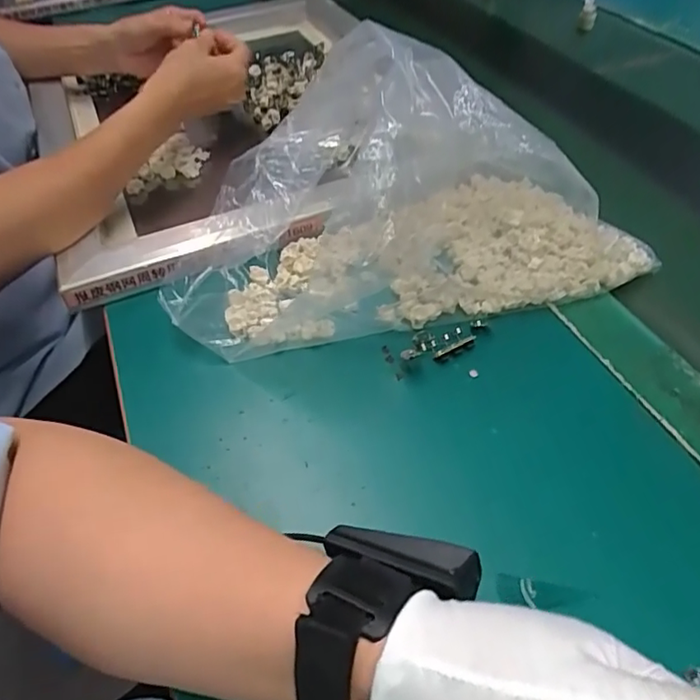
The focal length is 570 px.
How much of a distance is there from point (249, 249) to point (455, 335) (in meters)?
0.17

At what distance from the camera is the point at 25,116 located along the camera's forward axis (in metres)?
0.56

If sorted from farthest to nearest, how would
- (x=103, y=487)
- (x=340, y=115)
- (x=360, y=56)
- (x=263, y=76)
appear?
1. (x=263, y=76)
2. (x=340, y=115)
3. (x=360, y=56)
4. (x=103, y=487)

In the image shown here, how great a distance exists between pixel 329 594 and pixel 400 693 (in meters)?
0.04

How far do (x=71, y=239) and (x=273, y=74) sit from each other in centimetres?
36.9

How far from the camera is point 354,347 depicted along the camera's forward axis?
0.40 m

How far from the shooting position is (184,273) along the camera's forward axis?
1.380ft

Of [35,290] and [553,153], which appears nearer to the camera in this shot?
[553,153]

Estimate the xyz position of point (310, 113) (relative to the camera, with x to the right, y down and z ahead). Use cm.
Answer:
(-3.0, -17.6, 42.3)

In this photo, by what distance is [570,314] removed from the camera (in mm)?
417

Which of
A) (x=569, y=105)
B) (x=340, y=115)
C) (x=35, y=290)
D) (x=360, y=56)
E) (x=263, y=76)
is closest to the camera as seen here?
(x=360, y=56)

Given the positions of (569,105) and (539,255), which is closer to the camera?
(539,255)

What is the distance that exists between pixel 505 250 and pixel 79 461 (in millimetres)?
336

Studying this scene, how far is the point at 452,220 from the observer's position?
1.546ft

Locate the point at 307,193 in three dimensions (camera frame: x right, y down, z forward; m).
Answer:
(-0.033, -0.124, 0.450)

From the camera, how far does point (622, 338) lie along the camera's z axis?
399 mm

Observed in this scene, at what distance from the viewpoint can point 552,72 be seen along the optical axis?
2.628 feet

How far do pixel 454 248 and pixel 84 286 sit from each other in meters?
0.29

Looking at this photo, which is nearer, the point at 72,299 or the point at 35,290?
the point at 72,299

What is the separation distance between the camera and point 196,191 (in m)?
0.58

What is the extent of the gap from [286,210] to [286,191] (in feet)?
0.06

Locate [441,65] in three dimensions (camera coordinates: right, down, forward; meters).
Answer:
(0.061, -0.188, 0.378)

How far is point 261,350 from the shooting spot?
15.70 inches
